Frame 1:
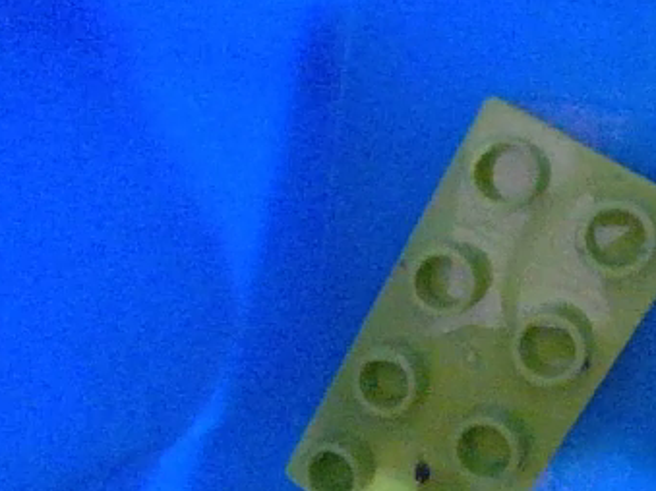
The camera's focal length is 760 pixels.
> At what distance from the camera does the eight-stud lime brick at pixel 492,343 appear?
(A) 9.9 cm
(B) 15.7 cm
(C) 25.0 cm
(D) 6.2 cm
(A) 9.9 cm
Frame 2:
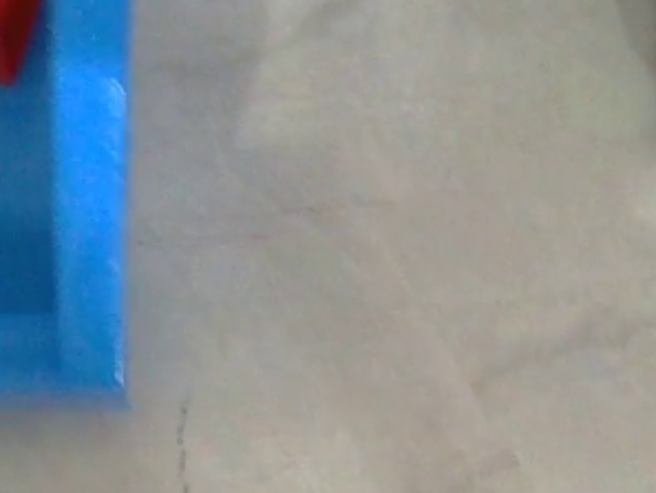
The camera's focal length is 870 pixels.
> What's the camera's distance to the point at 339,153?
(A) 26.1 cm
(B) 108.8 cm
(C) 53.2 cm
(A) 26.1 cm
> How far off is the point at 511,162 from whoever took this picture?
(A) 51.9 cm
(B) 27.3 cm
(B) 27.3 cm
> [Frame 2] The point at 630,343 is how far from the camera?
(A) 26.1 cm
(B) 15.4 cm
(A) 26.1 cm
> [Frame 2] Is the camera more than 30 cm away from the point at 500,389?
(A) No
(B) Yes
(A) No
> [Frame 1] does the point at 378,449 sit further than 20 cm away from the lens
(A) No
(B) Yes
(A) No
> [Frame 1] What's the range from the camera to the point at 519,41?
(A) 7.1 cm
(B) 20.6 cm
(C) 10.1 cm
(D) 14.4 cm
(C) 10.1 cm
